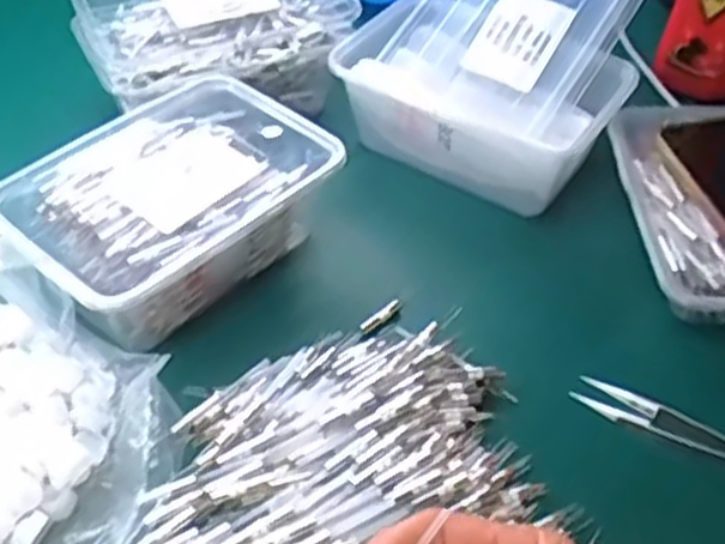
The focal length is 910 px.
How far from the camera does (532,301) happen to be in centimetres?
56.1

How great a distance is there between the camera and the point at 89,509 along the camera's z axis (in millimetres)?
414

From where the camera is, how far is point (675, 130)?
0.612 meters

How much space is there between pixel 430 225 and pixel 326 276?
7.6 centimetres

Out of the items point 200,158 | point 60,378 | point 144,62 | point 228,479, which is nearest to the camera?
point 228,479

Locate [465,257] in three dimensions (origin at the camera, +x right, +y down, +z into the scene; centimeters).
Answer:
(6.6, -1.0, 58.0)

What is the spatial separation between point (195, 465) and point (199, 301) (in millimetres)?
101

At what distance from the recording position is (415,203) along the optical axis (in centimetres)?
57.6

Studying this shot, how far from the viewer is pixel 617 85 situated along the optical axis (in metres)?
0.586

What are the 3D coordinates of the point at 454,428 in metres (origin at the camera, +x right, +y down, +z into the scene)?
(0.045, 0.076, 0.442)

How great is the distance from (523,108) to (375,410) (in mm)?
255

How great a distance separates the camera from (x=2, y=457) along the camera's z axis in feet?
1.374

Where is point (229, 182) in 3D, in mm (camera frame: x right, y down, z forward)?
(-72, -49, 496)

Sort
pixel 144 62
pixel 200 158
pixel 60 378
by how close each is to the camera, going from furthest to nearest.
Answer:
pixel 144 62 > pixel 200 158 > pixel 60 378

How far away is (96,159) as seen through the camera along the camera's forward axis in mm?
505

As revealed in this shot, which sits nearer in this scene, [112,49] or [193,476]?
[193,476]

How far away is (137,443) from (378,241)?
0.203 m

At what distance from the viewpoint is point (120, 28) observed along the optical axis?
0.602 metres

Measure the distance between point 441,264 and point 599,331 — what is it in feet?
0.351

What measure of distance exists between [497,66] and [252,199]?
0.682 feet

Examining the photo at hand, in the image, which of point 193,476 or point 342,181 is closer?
point 193,476

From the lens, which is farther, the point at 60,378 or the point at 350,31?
the point at 350,31

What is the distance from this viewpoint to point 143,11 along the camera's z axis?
0.607 m
